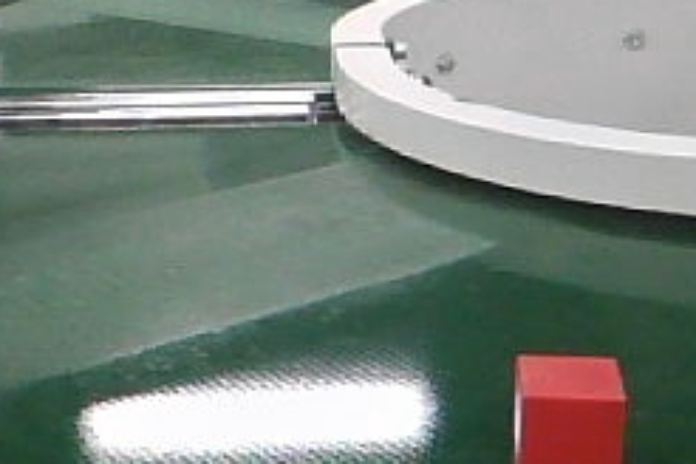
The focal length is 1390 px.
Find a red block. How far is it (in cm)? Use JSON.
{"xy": [567, 394], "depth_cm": 49.1}
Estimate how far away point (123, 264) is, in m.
0.730
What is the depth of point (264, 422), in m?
0.557
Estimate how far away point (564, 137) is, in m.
0.779
